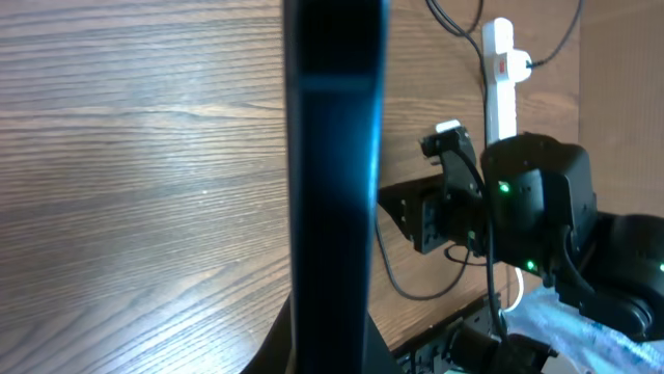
Operator: What depth does the camera see pixel column 522, row 176 at? No need to be exact. Spell it out.
Robot: Ten inches
Operator: What depth does the camera see pixel column 195, row 109 at? No need to be exact. Spell it out.
Robot: Twelve inches
Operator: What depth does the camera see pixel column 74, row 111 at? No need to be exact. Spell it out.
Robot: Ten inches
Operator: What depth does the camera see pixel column 560, row 198 at? No need to be exact. Spell it out.
Robot: Nine inches
Operator: What depth does the camera see pixel column 195, row 97 at? No need to be exact. Spell it out.
Robot: Twelve inches
